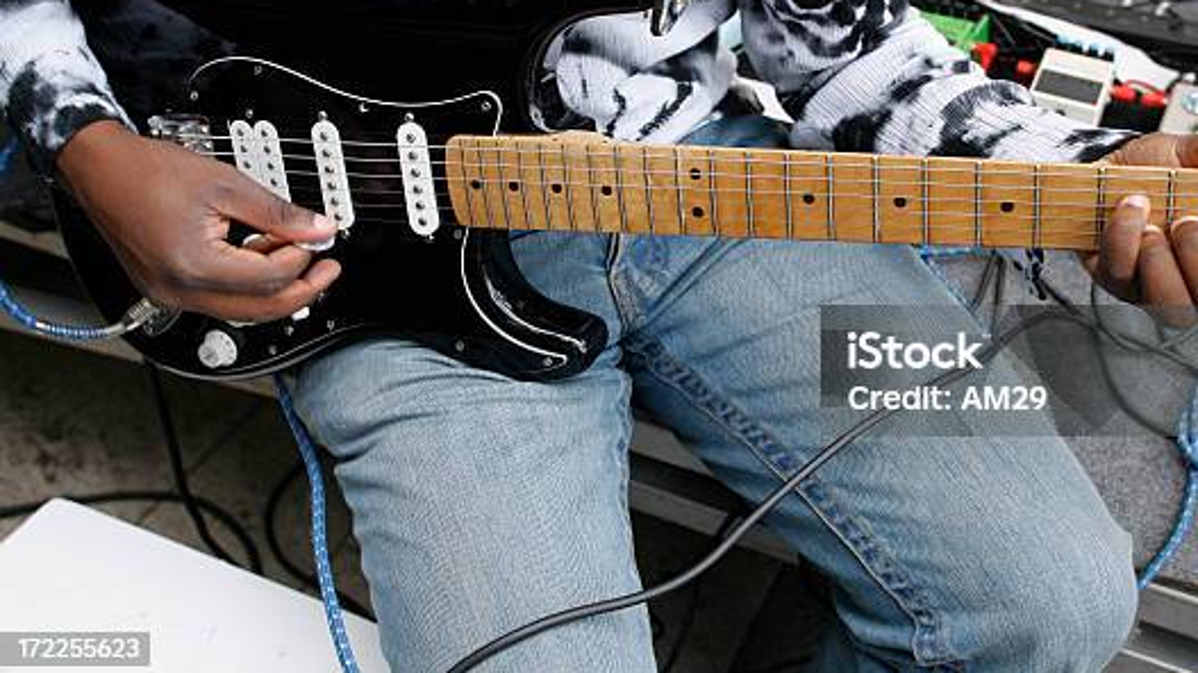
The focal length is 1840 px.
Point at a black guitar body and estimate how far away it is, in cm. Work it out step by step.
Position in the image: (364, 98)
Opposite edges: (73, 3), (601, 326)
Size in the image = sqrt((601 - 73)**2 + (326 - 3)**2) = 619 px
Physical size ~ 37.1 cm
Depth = focal length * physical size / size in the image = 1840 * 37.1 / 619 = 110.3 cm
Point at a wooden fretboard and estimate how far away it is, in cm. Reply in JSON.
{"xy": [889, 196], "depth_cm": 104.8}
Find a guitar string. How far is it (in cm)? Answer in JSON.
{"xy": [817, 164], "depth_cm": 104.6}
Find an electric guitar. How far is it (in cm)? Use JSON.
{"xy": [510, 162], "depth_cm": 107.7}
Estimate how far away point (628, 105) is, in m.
1.165
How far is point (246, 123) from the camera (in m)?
1.106
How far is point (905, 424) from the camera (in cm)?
112.9
